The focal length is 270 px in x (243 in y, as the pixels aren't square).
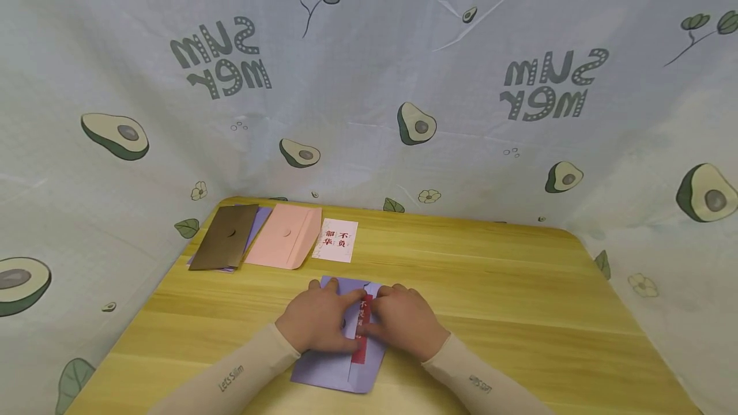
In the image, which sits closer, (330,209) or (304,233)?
(304,233)

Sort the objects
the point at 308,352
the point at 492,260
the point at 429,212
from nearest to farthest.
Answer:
the point at 308,352 < the point at 492,260 < the point at 429,212

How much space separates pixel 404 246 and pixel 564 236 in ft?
1.454

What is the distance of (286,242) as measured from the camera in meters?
0.654

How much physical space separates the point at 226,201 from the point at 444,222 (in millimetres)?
607

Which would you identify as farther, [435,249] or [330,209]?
[330,209]

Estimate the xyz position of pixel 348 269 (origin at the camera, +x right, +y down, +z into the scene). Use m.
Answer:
(-0.021, 0.158, 0.615)

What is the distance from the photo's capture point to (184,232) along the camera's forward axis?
0.615m

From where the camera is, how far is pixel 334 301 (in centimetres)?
46.0

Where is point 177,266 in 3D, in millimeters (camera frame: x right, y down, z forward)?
(-395, 144, 589)

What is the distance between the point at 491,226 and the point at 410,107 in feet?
1.403

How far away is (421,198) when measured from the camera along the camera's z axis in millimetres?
714

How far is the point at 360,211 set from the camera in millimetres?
756

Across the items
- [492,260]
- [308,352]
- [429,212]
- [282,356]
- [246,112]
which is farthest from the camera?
[429,212]

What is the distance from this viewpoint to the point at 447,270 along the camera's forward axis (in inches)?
24.70

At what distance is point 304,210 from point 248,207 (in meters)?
0.150

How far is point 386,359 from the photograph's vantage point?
47.1cm

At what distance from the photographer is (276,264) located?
1.994 feet

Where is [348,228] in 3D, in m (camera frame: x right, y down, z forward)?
(-0.024, 0.063, 0.709)

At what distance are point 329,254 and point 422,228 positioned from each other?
0.860 ft

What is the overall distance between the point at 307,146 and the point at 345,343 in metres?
0.450

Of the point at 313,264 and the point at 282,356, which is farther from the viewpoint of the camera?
the point at 313,264

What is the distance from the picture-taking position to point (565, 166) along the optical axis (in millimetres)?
593
